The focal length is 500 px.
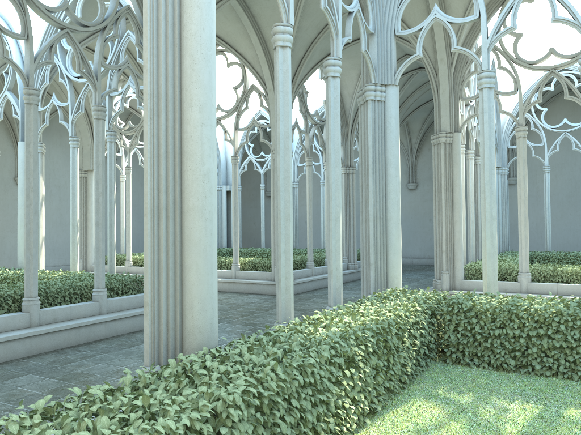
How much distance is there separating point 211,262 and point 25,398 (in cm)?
323

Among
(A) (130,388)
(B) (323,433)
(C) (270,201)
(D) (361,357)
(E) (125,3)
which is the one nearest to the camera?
(A) (130,388)

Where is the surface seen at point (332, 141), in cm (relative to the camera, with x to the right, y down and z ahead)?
(54, -99, 657)

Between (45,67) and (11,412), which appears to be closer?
(11,412)

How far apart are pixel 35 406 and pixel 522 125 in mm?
11234

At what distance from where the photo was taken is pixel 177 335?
3838 mm

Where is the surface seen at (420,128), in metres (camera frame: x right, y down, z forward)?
(6.32, -4.34, 24.42)

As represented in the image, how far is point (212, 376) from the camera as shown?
3066mm

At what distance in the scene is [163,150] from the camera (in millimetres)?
3822

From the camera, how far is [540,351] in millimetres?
5897

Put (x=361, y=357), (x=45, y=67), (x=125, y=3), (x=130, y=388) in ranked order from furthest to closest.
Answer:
(x=45, y=67), (x=125, y=3), (x=361, y=357), (x=130, y=388)

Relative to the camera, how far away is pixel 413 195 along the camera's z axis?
25.3 meters

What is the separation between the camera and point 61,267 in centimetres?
2223

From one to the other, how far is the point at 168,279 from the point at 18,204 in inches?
410

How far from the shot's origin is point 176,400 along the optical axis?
267 centimetres

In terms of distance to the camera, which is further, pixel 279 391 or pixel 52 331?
pixel 52 331

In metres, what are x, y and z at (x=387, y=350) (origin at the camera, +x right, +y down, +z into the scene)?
(1.01, 1.38, 5.21)

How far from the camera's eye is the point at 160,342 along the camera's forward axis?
12.5 feet

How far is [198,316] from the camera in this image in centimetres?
382

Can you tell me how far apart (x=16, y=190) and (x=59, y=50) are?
35.0 feet

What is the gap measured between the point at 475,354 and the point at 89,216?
15.6m

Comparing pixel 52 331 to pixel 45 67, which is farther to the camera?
pixel 45 67

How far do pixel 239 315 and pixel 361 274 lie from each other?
142 inches
